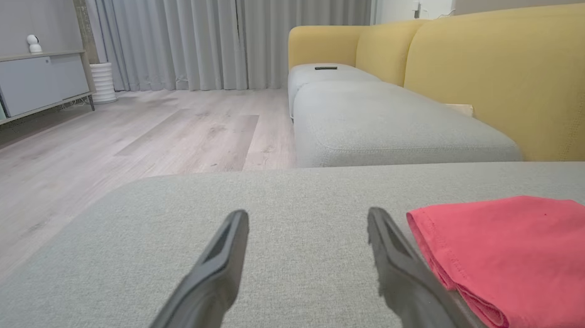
how far away is the spot at <107, 153> from the spot at <299, 55>
[A] 99 centimeters
[B] 190 centimeters
[C] 362 centimeters
B
camera to the spot at <153, 39> longer than camera to the spot at <299, 55>?
[A] Yes
[B] No
A
What's the camera-distance offset of the spot at <107, 153> beyond the spot at <508, 110>?
[A] 33 centimeters
[B] 89 centimeters
[C] 20 centimeters
[D] 54 centimeters
B
